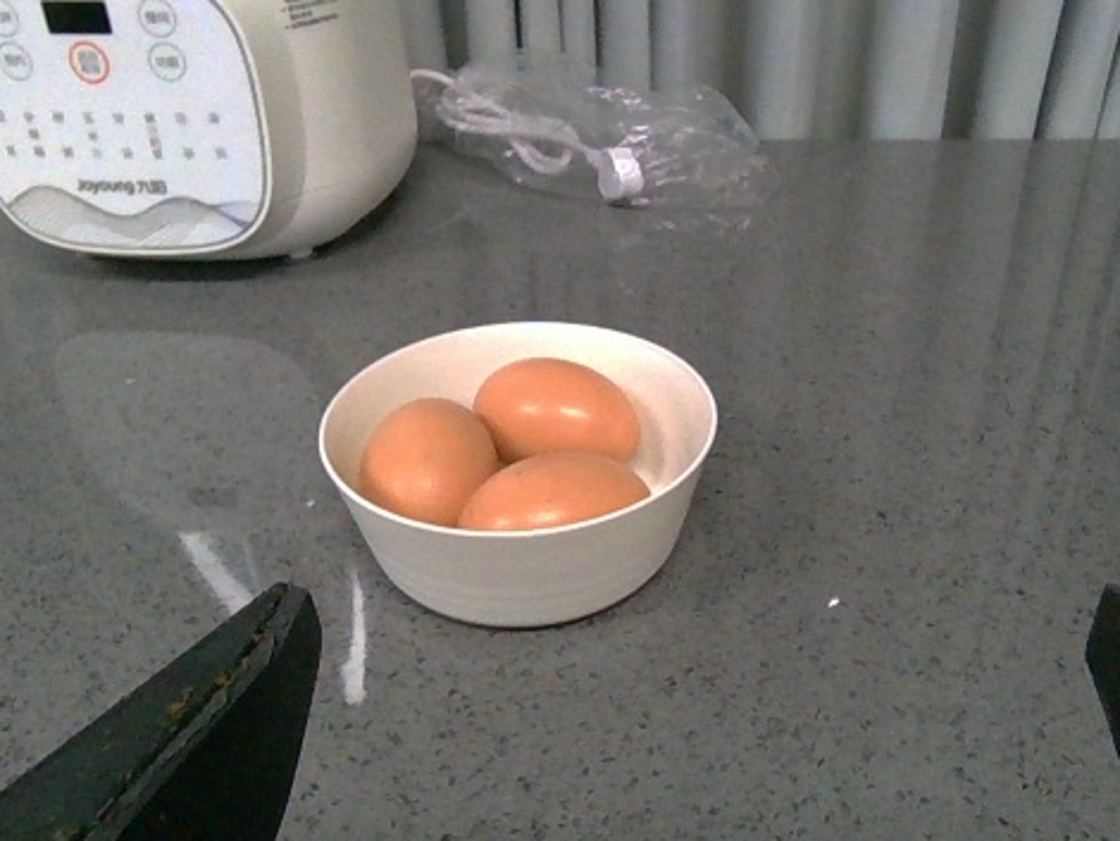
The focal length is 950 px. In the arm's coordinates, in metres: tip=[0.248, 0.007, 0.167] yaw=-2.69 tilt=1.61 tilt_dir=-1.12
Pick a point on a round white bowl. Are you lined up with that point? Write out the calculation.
Round white bowl: pixel (523, 551)
Going straight down, the gripper lands: below the image
Error right in the image ≈ -0.032 m
Error up in the image ≈ 0.115 m
Image right, in the arm's axes = (cos(yaw), sin(yaw)) = (cos(-2.69), sin(-2.69)) = (-0.900, -0.436)
Image up, in the arm's axes = (-sin(yaw), cos(yaw)) = (0.436, -0.900)
Move = error right × image right + error up × image up = -0.032 × (-0.900, -0.436) + 0.115 × (0.436, -0.900) = (0.079, -0.090) m
Goal = tip + move = (0.248, 0.007) + (0.079, -0.090) = (0.327, -0.083) m
Distance to move = √(0.079² + (-0.090)²) = 0.120 m
Lined up (within 0.02 m)? 0.120 ≥ 0.02, so no
